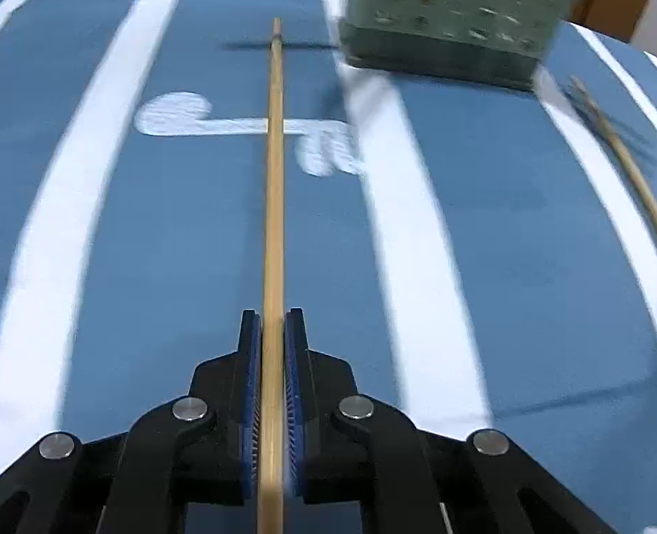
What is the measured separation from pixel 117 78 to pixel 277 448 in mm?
194

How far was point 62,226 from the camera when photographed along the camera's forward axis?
140 millimetres

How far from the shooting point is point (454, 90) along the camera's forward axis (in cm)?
22.6

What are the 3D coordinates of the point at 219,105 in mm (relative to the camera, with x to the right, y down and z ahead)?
(-50, -75, 188)

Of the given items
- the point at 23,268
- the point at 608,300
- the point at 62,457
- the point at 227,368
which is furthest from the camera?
the point at 608,300

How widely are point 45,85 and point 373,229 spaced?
18.7 cm

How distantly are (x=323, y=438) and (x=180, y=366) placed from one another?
0.065 meters

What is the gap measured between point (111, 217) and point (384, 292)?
4.07 inches

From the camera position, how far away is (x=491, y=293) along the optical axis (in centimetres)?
15.6

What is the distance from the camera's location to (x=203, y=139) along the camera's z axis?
0.174 metres

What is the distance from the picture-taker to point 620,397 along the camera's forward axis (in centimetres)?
13.9

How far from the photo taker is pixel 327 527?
4.17 inches

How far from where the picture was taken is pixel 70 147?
0.161 meters

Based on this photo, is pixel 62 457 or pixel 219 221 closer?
pixel 62 457

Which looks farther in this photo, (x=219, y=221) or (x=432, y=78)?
(x=432, y=78)

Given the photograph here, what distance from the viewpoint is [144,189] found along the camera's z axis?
15.6 centimetres

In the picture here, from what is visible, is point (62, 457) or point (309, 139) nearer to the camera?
point (62, 457)

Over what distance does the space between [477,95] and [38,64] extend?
0.258 m

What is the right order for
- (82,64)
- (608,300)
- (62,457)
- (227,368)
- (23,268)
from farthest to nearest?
(82,64) > (608,300) > (23,268) > (227,368) > (62,457)

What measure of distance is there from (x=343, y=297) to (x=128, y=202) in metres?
0.088

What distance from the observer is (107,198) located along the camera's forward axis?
0.493 feet

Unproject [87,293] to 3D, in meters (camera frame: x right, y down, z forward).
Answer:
(-0.080, 0.011, 0.129)

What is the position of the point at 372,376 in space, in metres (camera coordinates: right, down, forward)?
(0.014, 0.034, 0.133)
